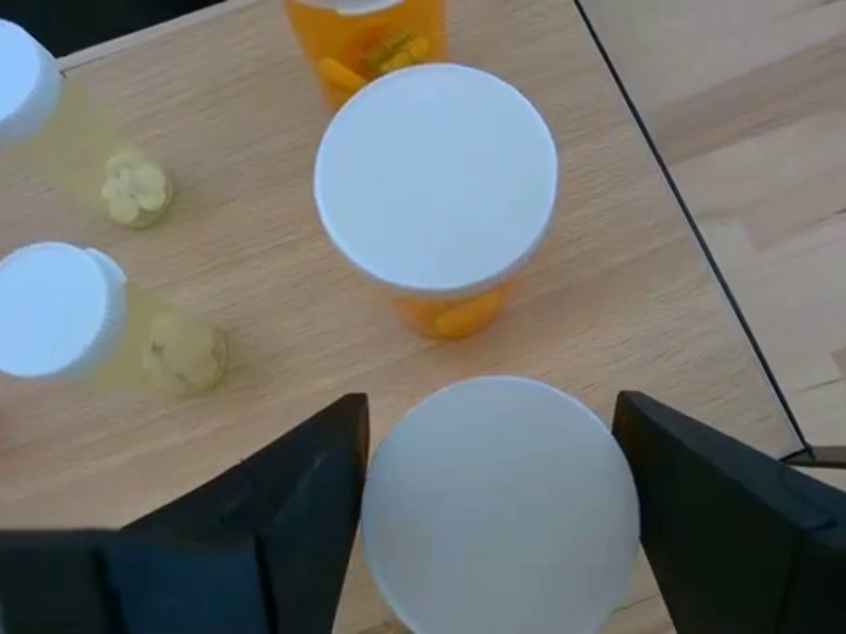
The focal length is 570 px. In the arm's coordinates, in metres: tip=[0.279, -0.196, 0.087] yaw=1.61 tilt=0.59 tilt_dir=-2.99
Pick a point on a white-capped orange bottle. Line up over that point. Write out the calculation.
White-capped orange bottle: at (499, 502)
Going straight down, the gripper lands at: (497, 416)
Gap right in the image ≈ -0.001 m
Gap up in the image ≈ -0.014 m
Image right, in the arm's axes = (cos(yaw), sin(yaw)) = (cos(1.61), sin(1.61)) = (-0.039, 0.999)
Image up, in the arm's axes = (-sin(yaw), cos(yaw)) = (-0.999, -0.039)
Move = gap right × image right + gap up × image up = -0.001 × (-0.039, 0.999) + (-0.014) × (-0.999, -0.039) = (0.014, 0.000) m
Target = tip + move = (0.279, -0.196) + (0.014, 0.000) = (0.293, -0.196) m
Distance to move = √(0.014² + 0.000²) = 0.014 m
Lined up already (within 0.02 m)? 0.014 < 0.02, so yes
